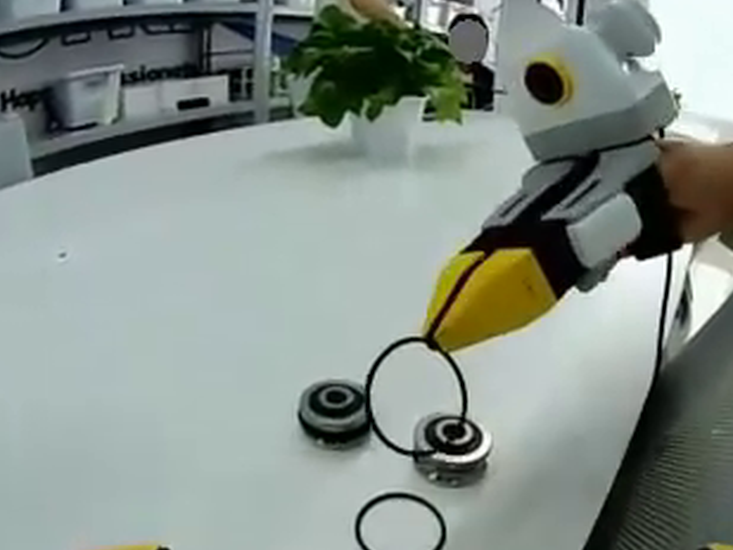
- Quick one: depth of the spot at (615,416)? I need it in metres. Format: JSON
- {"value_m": 0.287}
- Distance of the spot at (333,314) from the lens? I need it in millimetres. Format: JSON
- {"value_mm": 407}
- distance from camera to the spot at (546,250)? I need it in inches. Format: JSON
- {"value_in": 7.4}
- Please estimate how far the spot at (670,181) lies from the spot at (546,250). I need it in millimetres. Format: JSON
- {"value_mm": 103}
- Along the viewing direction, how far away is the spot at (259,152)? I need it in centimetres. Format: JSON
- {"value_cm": 101.3}
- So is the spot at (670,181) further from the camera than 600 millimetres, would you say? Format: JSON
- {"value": false}
